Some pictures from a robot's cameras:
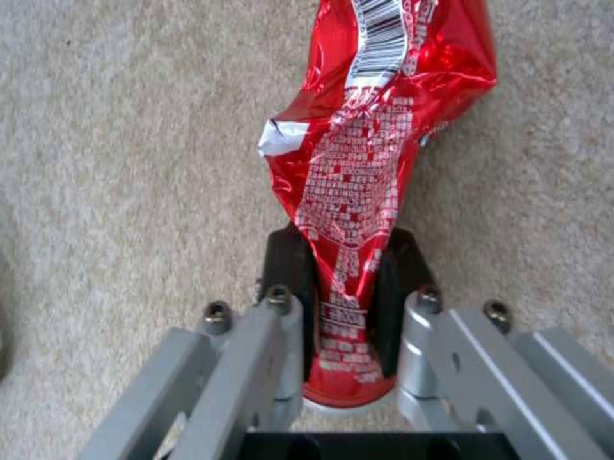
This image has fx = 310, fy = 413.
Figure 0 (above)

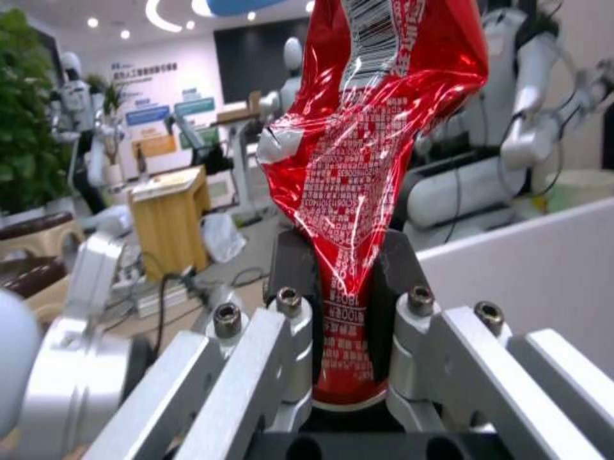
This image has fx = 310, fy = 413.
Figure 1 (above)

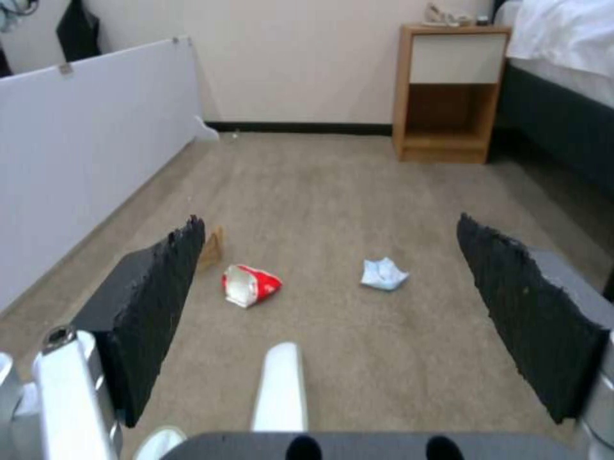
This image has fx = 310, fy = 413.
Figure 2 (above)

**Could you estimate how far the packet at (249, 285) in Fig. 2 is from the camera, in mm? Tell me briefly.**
822 millimetres.

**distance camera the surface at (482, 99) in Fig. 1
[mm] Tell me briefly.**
1208 millimetres from the camera.

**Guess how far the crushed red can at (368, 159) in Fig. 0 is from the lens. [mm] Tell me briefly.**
Maybe 99 millimetres.

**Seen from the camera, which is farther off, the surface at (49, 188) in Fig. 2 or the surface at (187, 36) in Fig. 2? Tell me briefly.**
The surface at (187, 36) in Fig. 2, it's more distant.

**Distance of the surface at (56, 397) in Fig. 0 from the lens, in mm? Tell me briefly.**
About 229 millimetres from the camera.

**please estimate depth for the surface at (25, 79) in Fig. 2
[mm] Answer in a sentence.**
The camera is 837 millimetres from the surface at (25, 79) in Fig. 2.

